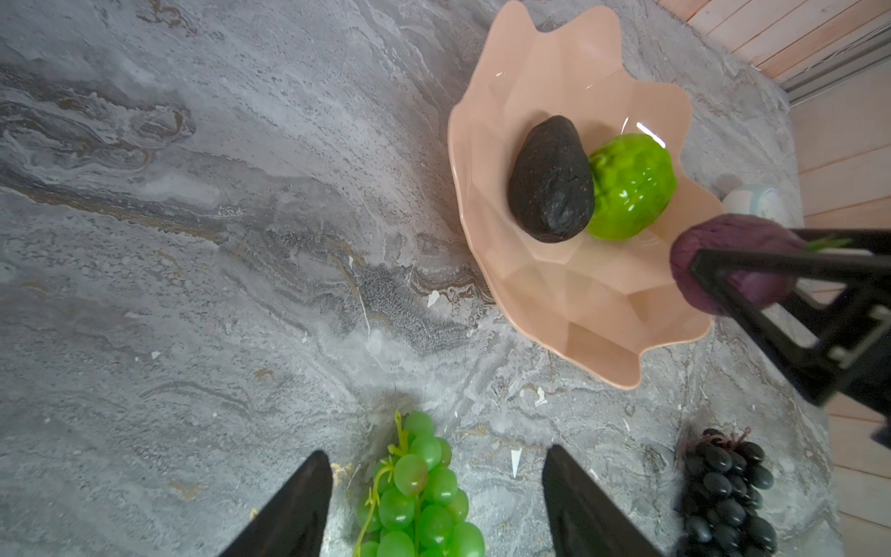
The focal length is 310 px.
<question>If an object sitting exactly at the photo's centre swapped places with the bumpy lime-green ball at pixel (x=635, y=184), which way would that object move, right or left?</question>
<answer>Right.</answer>
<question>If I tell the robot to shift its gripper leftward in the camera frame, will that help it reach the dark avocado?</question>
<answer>No.</answer>
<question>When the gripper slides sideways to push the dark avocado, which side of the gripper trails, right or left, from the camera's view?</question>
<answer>Left.</answer>
